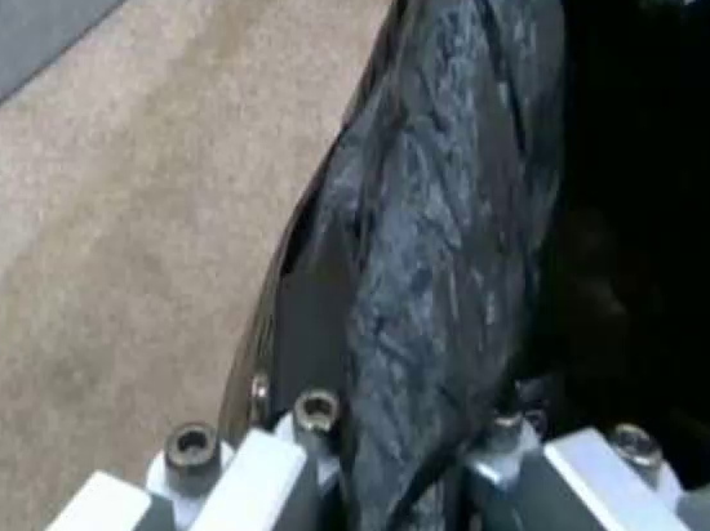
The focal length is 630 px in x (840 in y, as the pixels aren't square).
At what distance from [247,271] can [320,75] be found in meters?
0.204

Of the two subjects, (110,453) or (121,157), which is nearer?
(110,453)

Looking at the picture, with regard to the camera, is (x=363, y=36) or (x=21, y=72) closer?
(x=21, y=72)

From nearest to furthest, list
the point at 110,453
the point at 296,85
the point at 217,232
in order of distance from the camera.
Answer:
the point at 110,453, the point at 217,232, the point at 296,85

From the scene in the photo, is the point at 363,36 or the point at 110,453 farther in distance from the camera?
the point at 363,36

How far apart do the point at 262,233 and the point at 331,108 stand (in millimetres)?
141

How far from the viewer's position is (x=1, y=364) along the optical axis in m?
0.439

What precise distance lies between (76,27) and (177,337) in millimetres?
267

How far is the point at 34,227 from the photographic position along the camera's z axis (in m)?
0.494

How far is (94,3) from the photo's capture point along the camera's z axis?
1.933 feet

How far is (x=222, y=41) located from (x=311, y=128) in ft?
0.398

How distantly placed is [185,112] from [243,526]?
1.802ft

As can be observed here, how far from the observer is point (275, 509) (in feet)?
0.252

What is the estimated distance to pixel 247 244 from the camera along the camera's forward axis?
535mm

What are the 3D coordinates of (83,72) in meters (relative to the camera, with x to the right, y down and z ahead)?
(-0.257, -0.138, 0.578)

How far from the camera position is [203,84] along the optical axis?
60.7 centimetres

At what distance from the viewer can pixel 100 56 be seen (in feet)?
1.946

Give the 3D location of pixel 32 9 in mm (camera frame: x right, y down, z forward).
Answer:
(-279, -167, 524)

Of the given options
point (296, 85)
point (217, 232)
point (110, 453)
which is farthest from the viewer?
point (296, 85)

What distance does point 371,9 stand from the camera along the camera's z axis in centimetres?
71.4

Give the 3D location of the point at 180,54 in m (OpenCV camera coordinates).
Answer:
(-0.175, -0.159, 0.618)

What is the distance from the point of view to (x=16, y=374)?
1.438 ft

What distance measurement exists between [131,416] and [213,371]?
0.216ft
